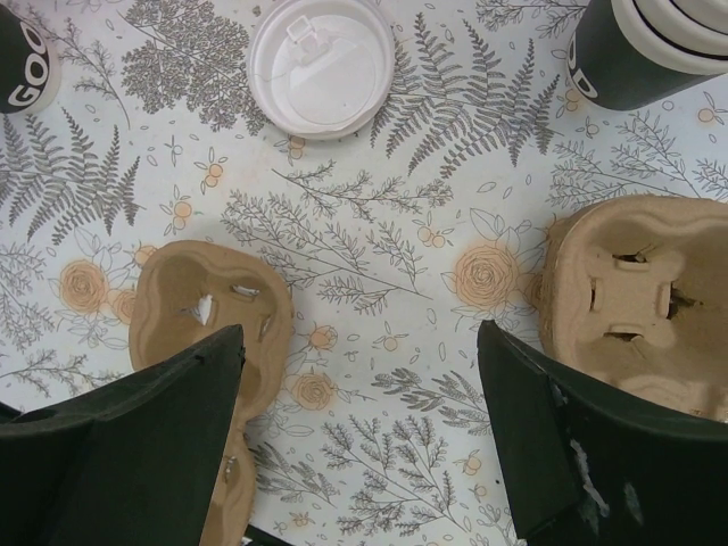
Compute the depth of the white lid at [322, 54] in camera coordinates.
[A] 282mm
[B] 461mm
[A]
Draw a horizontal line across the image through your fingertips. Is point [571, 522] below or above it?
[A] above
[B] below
[B]
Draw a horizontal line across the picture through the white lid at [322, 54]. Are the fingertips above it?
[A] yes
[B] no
[B]
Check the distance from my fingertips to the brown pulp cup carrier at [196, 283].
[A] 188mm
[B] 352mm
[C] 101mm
[A]
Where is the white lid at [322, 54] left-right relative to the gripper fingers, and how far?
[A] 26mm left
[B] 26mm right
[A]
